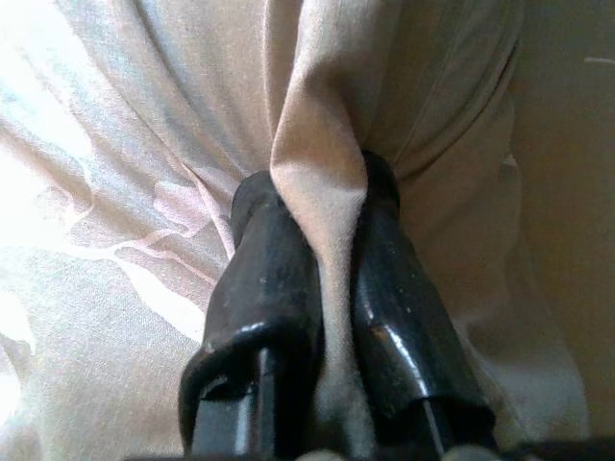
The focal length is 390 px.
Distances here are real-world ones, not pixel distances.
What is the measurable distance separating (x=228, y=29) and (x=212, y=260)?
2.04 inches

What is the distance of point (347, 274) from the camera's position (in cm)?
5.7

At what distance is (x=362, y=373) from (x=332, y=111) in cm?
4.1

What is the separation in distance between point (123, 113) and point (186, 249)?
3.7 cm

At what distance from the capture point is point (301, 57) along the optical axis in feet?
0.200

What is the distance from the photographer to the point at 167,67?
0.282 feet

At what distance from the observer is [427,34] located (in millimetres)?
78

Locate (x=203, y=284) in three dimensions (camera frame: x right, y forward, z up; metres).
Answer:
(-0.025, 0.093, -0.014)

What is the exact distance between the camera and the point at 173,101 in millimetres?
88

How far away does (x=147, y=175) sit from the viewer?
10.0cm

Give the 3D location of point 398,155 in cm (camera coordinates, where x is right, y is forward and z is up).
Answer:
(2.2, 9.2, 1.7)

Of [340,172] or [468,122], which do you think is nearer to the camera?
[340,172]

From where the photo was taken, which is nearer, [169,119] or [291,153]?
[291,153]

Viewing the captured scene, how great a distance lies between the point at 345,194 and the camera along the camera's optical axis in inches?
2.44

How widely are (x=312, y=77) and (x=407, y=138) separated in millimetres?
38

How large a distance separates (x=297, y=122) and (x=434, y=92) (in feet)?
0.140

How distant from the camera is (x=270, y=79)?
0.241 ft

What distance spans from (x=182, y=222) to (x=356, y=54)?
0.061 meters

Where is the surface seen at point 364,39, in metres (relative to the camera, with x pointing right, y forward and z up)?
(0.009, 0.061, 0.030)

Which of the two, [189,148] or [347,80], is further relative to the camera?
[189,148]

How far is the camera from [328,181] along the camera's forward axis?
6.3 cm
